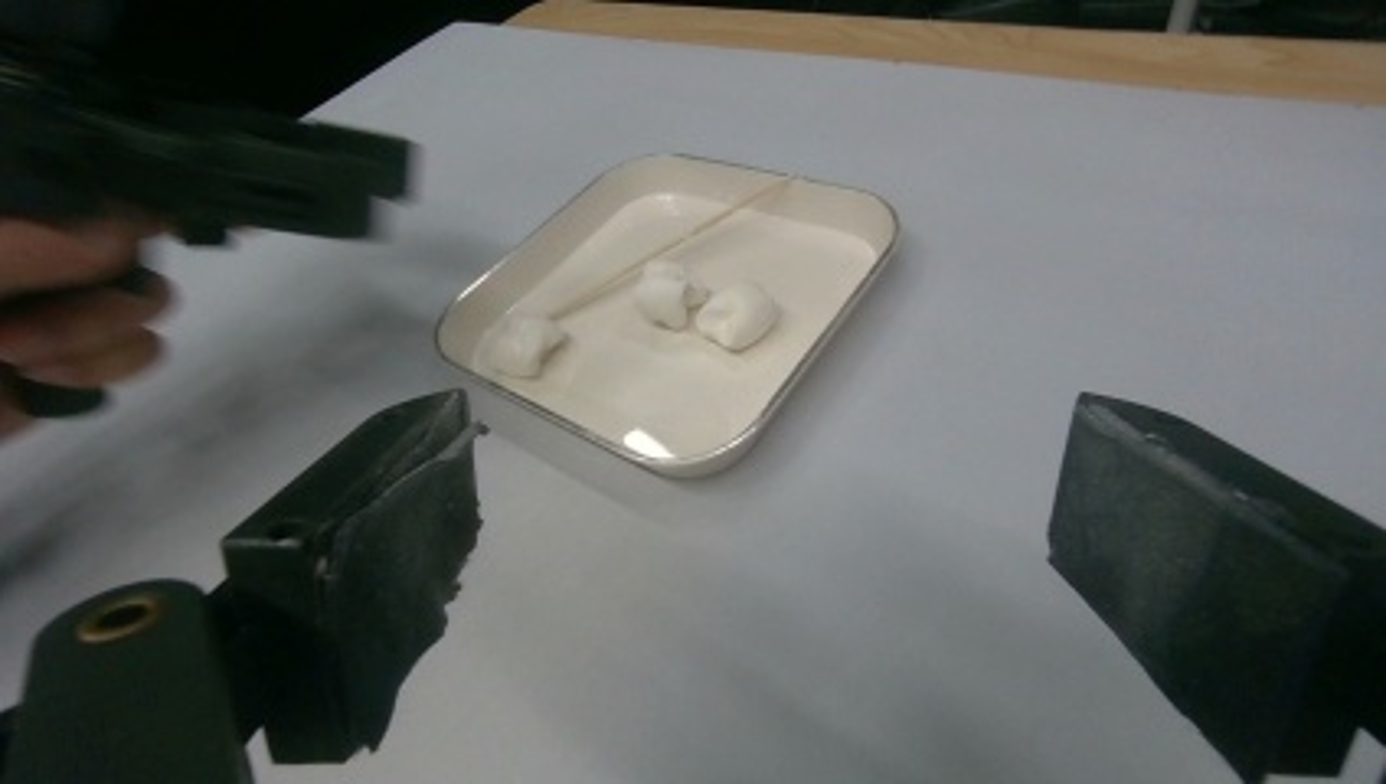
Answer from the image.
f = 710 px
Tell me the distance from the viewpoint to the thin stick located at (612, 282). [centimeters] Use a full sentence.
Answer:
In camera coordinates, the thin stick located at (612, 282) has a depth of 31.0 centimetres.
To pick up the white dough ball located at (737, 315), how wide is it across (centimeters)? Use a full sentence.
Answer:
In reality, the white dough ball located at (737, 315) is 2.5 centimetres wide.
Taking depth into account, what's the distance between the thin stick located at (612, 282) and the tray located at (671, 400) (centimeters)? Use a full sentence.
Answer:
Taking depth into account, the thin stick located at (612, 282) and the tray located at (671, 400) are 7.9 centimetres apart.
